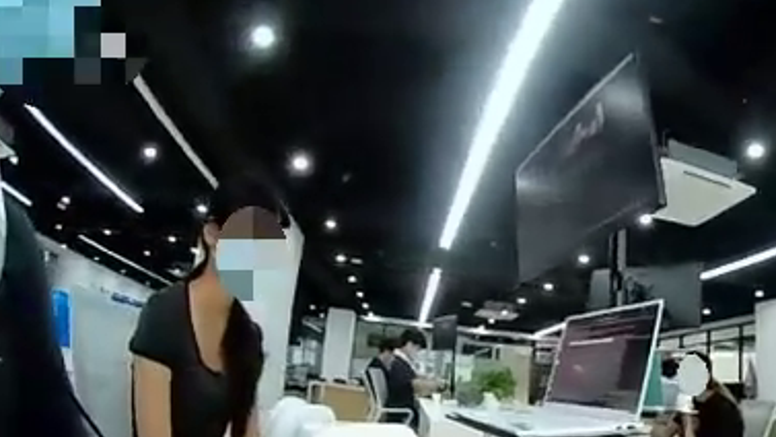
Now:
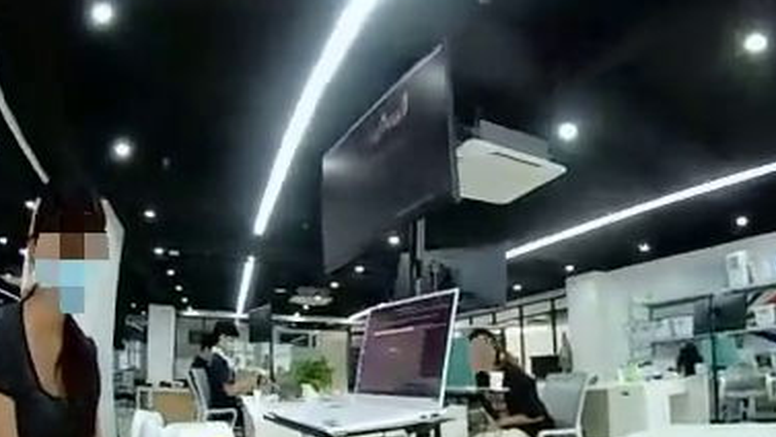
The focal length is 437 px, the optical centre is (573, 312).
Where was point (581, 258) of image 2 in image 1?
[771, 283]
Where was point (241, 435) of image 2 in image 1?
[419, 433]
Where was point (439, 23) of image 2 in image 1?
[622, 36]
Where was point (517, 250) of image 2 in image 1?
[710, 272]
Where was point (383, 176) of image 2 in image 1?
[576, 191]
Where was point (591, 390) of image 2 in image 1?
out of view
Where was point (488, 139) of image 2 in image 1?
[678, 158]
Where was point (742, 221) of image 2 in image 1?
out of view
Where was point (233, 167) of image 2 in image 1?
[418, 185]
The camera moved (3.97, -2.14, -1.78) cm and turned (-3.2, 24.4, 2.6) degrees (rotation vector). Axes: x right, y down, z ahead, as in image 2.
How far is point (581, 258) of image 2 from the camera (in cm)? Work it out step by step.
Match in image 1: (771, 283)
Lens distortion: too large to triangulate
Depth by eye ≈ 612.2 cm
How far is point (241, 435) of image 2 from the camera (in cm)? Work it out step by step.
Match in image 1: (419, 433)
Lens distortion: too large to triangulate
Depth by eye ≈ 267.7 cm
